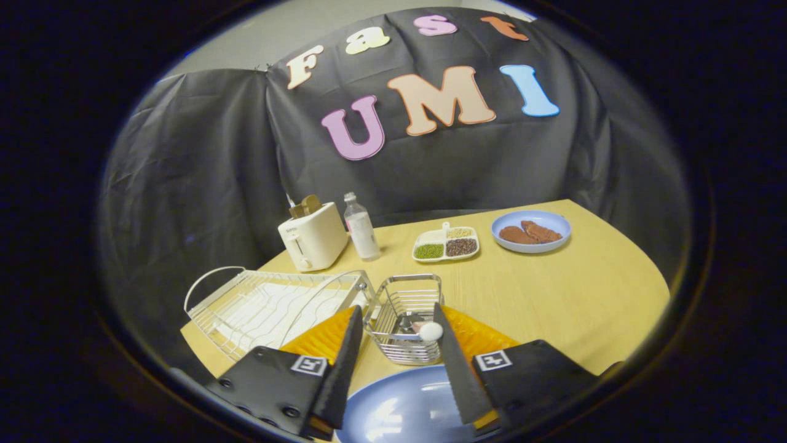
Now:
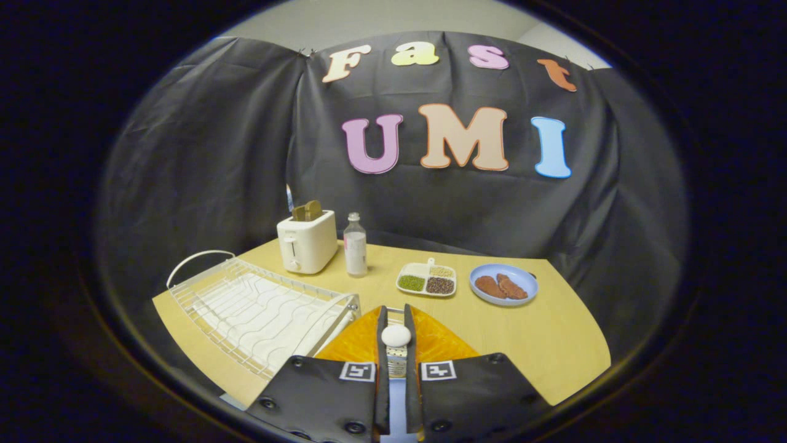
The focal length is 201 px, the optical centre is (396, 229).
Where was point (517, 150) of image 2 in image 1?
[498, 99]
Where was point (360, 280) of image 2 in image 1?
[375, 262]
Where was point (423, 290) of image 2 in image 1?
[443, 256]
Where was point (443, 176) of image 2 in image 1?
[435, 140]
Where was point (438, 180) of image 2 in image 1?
[431, 145]
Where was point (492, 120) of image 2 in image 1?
[463, 77]
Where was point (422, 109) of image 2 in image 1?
[391, 84]
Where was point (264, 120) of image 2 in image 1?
[245, 138]
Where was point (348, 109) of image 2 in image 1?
[322, 106]
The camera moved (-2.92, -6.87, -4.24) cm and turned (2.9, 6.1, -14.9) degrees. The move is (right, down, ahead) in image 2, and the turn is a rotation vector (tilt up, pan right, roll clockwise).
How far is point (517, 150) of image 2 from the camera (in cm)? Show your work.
Same point in image 1: (498, 99)
Lens distortion: too large to triangulate
Depth by eye ≈ 65.3 cm
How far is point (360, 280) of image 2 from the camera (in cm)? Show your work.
Same point in image 1: (375, 262)
Lens distortion: too large to triangulate
Depth by eye ≈ 55.4 cm
